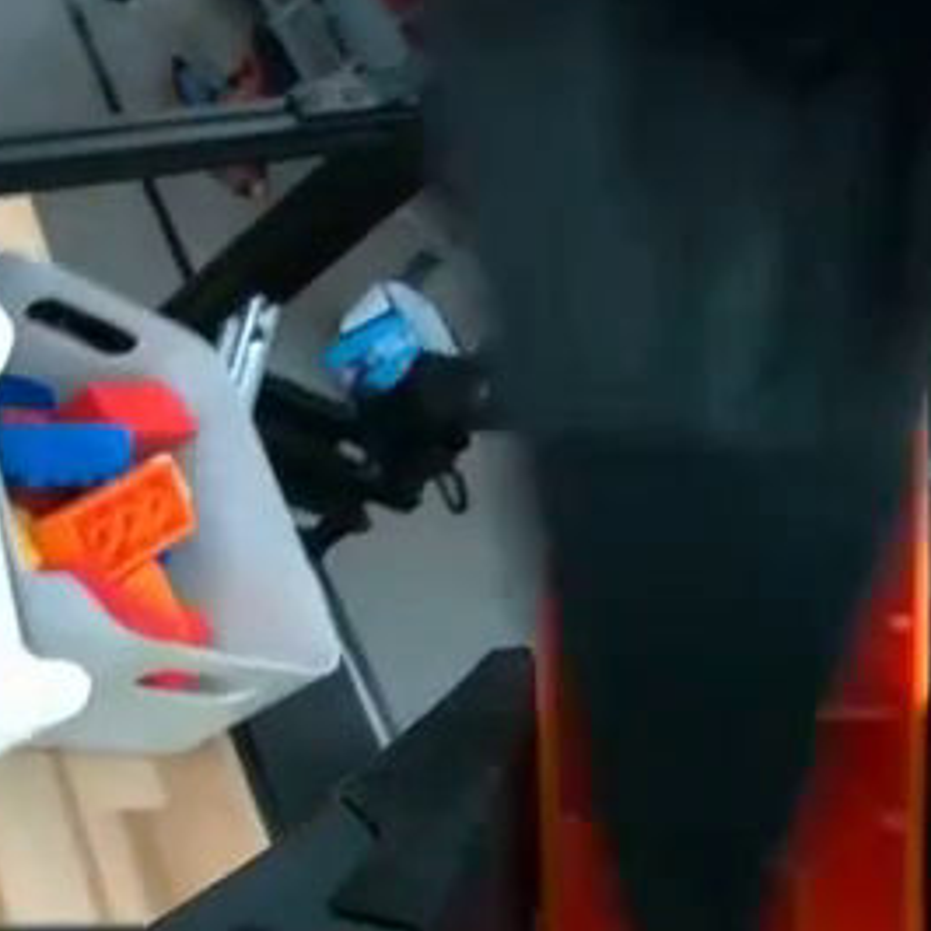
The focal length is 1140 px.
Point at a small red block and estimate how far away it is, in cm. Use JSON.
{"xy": [127, 400], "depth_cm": 52.5}
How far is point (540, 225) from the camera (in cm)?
7.2
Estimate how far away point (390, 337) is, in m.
3.139
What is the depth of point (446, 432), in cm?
80.9
